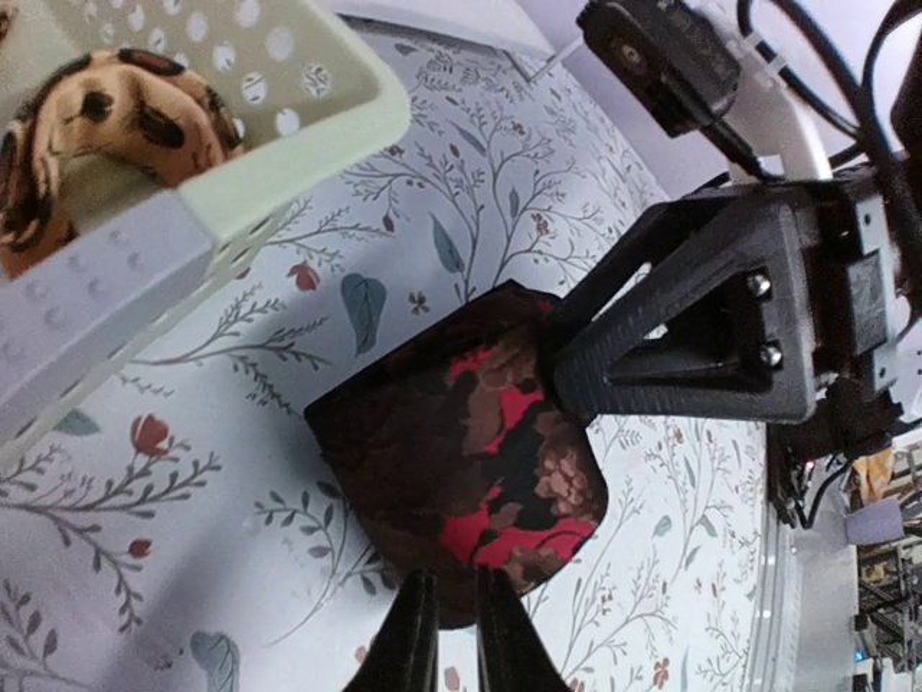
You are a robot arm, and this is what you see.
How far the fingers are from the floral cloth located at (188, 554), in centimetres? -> 7.2 cm
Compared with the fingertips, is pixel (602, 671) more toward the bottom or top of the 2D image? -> bottom
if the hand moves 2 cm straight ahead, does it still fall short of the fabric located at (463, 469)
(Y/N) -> Y
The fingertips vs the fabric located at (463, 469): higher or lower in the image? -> lower
